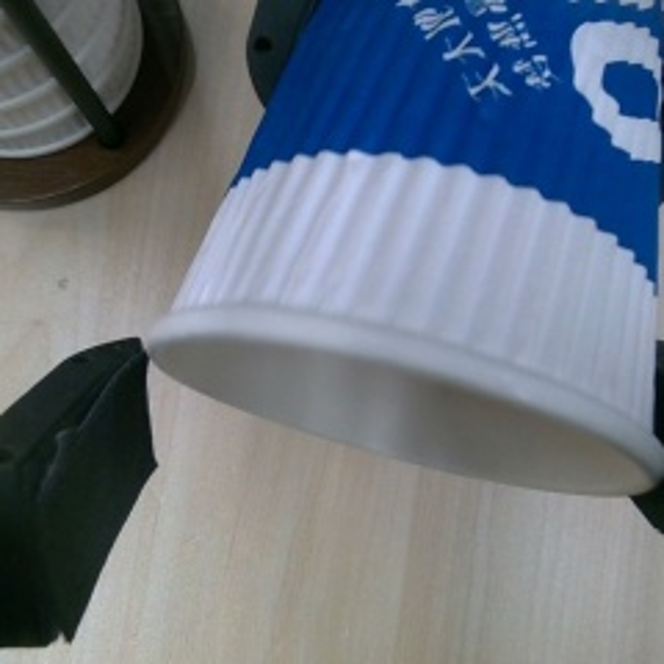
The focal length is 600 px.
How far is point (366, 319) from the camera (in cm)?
6.0
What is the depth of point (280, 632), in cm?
19.1
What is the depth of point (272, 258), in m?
0.067
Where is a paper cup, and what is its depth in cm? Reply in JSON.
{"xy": [413, 311], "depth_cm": 6.1}
